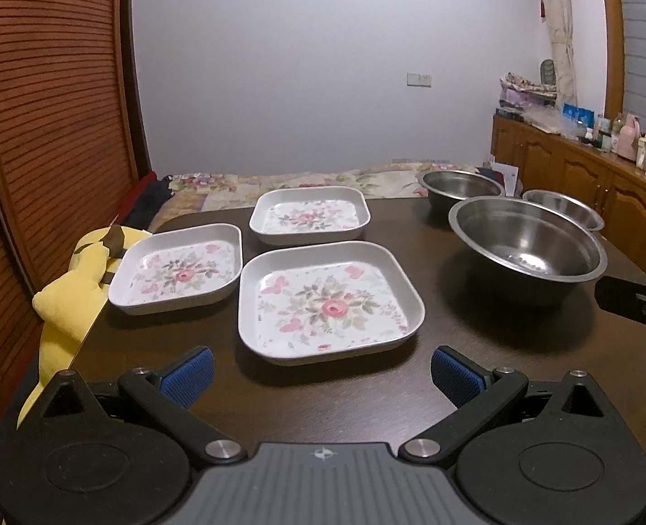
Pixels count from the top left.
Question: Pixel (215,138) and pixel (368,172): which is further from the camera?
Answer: pixel (215,138)

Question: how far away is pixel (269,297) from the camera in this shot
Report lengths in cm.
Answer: 31.5

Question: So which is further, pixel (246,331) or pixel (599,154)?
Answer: pixel (599,154)

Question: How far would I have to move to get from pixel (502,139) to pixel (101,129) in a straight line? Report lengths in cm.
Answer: 234.4

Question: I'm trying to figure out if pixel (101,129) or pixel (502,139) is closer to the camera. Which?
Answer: pixel (101,129)

